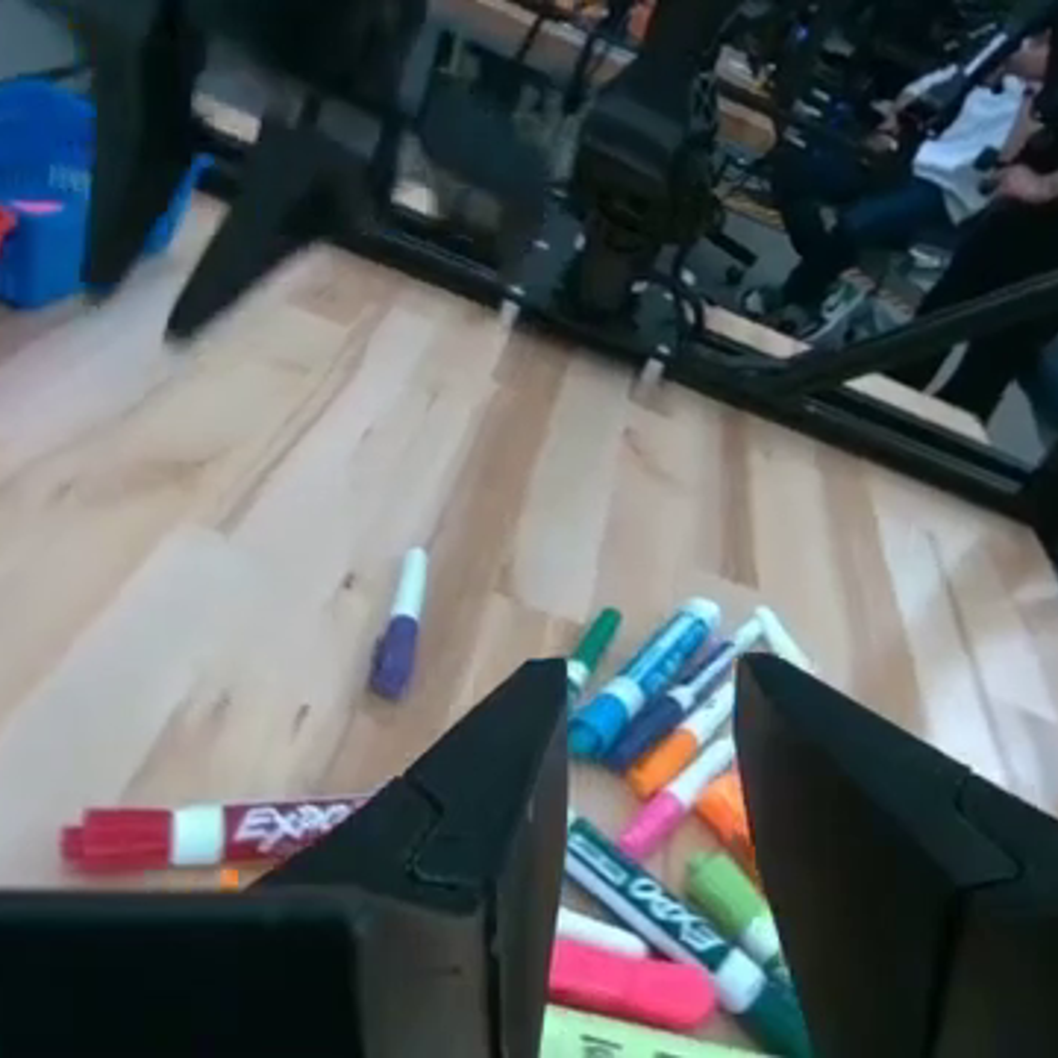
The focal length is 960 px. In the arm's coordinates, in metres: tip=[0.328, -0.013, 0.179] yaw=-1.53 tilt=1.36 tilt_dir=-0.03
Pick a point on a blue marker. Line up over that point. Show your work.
Blue marker: pixel (598, 724)
Spot straight below the gripper: below the picture
Offset right in the picture ≈ 0.053 m
Offset up in the picture ≈ 0.185 m
Picture right, in the arm's axes = (cos(yaw), sin(yaw)) = (cos(-1.53), sin(-1.53)) = (0.041, -0.999)
Picture up, in the arm's axes = (-sin(yaw), cos(yaw)) = (0.999, 0.041)
Move = offset right × picture right + offset up × picture up = 0.053 × (0.041, -0.999) + 0.185 × (0.999, 0.041) = (0.187, -0.045) m
Goal = tip + move = (0.328, -0.013) + (0.187, -0.045) = (0.515, -0.058) m
Distance to move = √(0.187² + (-0.045)²) = 0.192 m
Already lined up (within 0.02 m)? 0.192 ≥ 0.02, so no
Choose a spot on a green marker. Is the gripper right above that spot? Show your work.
Green marker: pixel (721, 891)
Spot straight below the gripper: below the picture
Offset right in the picture ≈ 0.099 m
Offset up in the picture ≈ 0.127 m
Picture right, in the arm's axes = (cos(yaw), sin(yaw)) = (cos(-1.53), sin(-1.53)) = (0.041, -0.999)
Picture up, in the arm's axes = (-sin(yaw), cos(yaw)) = (0.999, 0.041)
Move = offset right × picture right + offset up × picture up = 0.099 × (0.041, -0.999) + 0.127 × (0.999, 0.041) = (0.131, -0.094) m
Goal = tip + move = (0.328, -0.013) + (0.131, -0.094) = (0.459, -0.107) m
Distance to move = √(0.131² + (-0.094)²) = 0.161 m
Lined up (within 0.02 m)? 0.161 ≥ 0.02, so no
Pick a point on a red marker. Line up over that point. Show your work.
Red marker: pixel (204, 836)
Spot straight below the gripper: below the picture
Offset right in the picture ≈ -0.068 m
Offset up in the picture ≈ 0.101 m
Picture right, in the arm's axes = (cos(yaw), sin(yaw)) = (cos(-1.53), sin(-1.53)) = (0.041, -0.999)
Picture up, in the arm's axes = (-sin(yaw), cos(yaw)) = (0.999, 0.041)
Move = offset right × picture right + offset up × picture up = -0.068 × (0.041, -0.999) + 0.101 × (0.999, 0.041) = (0.098, 0.072) m
Goal = tip + move = (0.328, -0.013) + (0.098, 0.072) = (0.426, 0.059) m
Distance to move = √(0.098² + 0.072²) = 0.122 m
Already lined up (within 0.02 m)? 0.122 ≥ 0.02, so no
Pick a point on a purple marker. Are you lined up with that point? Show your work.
Purple marker: pixel (395, 656)
Spot straight below the gripper: below the picture
Offset right in the picture ≈ -0.027 m
Offset up in the picture ≈ 0.197 m
Picture right, in the arm's axes = (cos(yaw), sin(yaw)) = (cos(-1.53), sin(-1.53)) = (0.041, -0.999)
Picture up, in the arm's axes = (-sin(yaw), cos(yaw)) = (0.999, 0.041)
Move = offset right × picture right + offset up × picture up = -0.027 × (0.041, -0.999) + 0.197 × (0.999, 0.041) = (0.196, 0.035) m
Goal = tip + move = (0.328, -0.013) + (0.196, 0.035) = (0.524, 0.022) m
Distance to move = √(0.196² + 0.035²) = 0.199 m
Lined up (within 0.02 m)? 0.199 ≥ 0.02, so no
